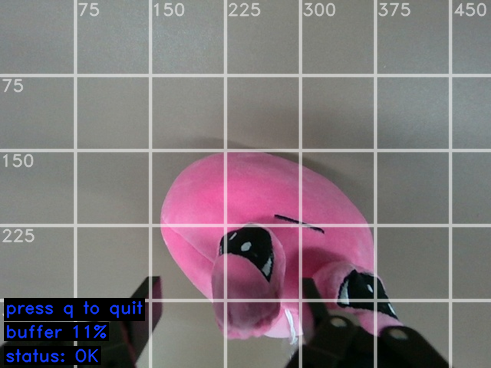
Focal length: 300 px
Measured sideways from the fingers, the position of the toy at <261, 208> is 1.9 centimetres right.
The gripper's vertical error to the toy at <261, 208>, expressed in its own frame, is 4.6 centimetres up.
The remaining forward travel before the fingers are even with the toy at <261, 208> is 3.5 centimetres.
